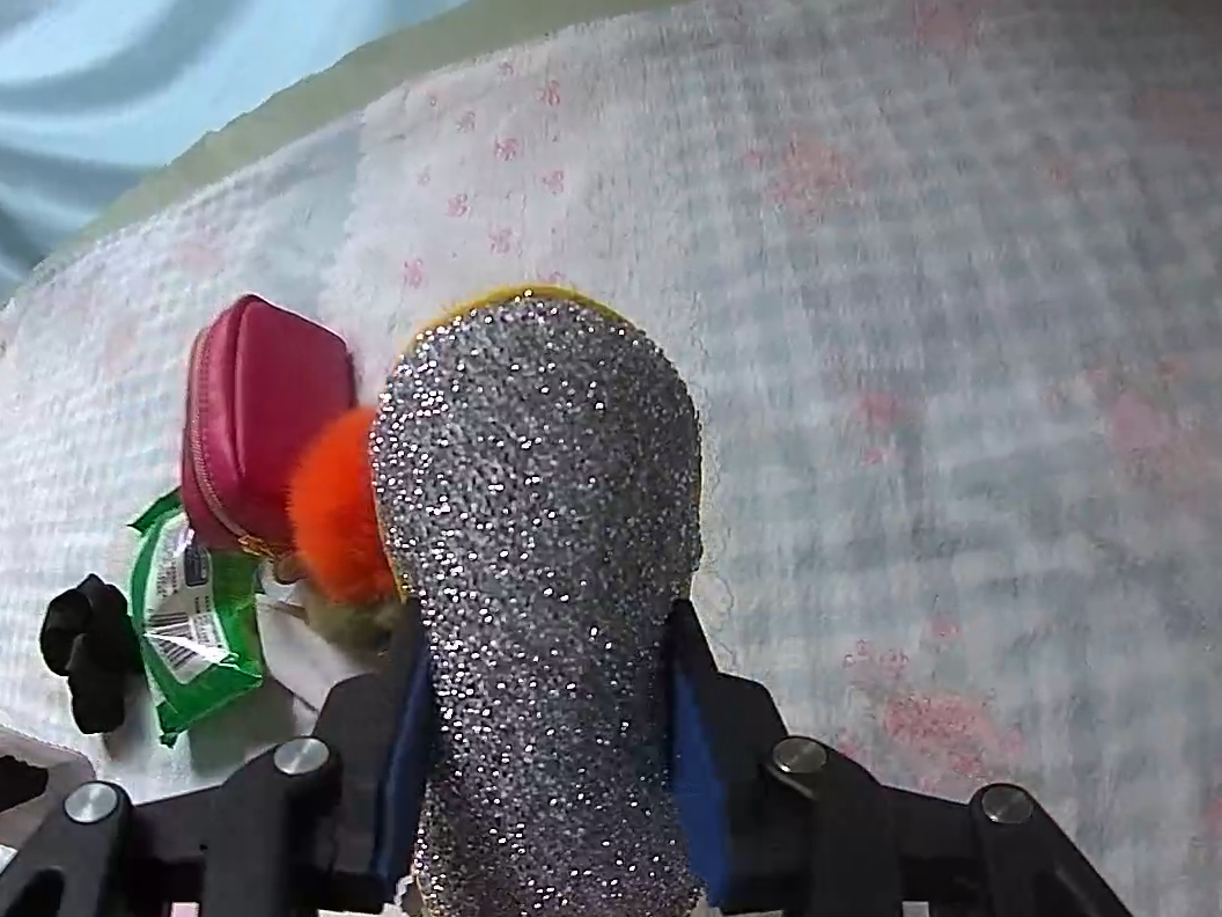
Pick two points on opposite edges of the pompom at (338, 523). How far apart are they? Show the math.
Actual size ~ 5.6 cm
Edges: (327, 426), (349, 607)
Size in the image = sqrt((349 - 327)**2 + (607 - 426)**2) = 182 px
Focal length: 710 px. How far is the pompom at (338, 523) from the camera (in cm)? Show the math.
Depth = focal length * actual size / size in the image = 710 * 5.6 / 182 = 21.8 cm
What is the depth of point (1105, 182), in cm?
18.8
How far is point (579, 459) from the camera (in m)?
0.11
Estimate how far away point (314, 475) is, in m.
0.21
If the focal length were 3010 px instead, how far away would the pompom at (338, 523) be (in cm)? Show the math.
Depth = focal length * actual size / size in the image = 3010 * 5.6 / 182 = 92.6 cm
